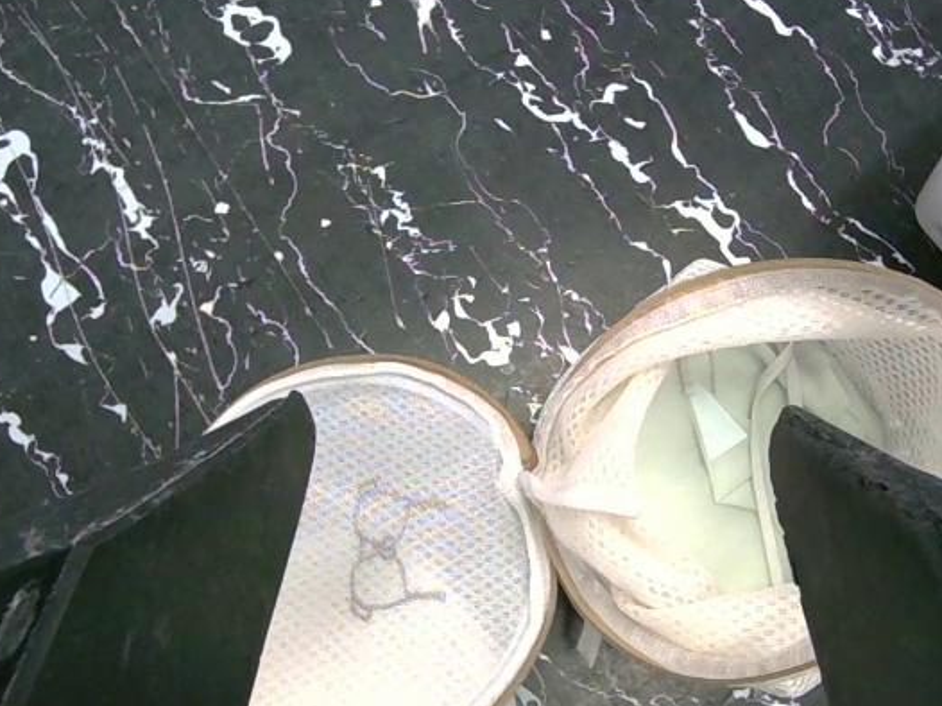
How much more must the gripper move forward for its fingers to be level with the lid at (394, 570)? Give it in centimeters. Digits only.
4.4
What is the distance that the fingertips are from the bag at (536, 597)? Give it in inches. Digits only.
7.7
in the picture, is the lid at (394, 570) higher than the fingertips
no
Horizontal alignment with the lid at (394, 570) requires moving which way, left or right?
left
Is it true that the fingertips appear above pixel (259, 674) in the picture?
yes
